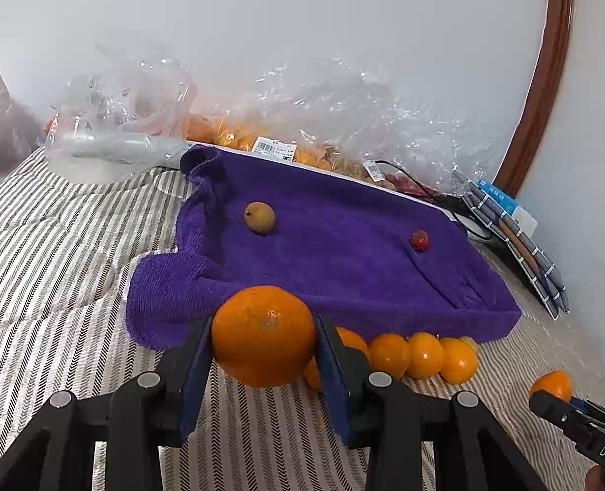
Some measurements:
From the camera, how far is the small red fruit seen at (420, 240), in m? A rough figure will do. ~0.34 m
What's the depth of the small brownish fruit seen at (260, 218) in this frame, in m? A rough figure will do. ~0.25 m
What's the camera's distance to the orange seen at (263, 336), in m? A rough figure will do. ~0.10 m
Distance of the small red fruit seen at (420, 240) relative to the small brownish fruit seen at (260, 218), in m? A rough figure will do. ~0.20 m
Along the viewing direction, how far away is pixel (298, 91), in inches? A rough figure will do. ~17 in
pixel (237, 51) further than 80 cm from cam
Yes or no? no
